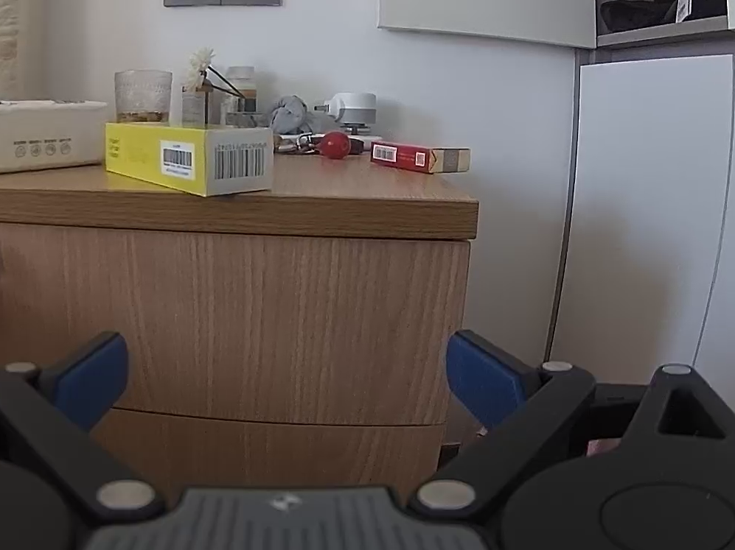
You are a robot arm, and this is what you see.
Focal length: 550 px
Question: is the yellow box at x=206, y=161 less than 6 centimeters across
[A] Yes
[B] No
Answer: A

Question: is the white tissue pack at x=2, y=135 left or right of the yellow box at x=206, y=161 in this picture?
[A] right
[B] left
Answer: B

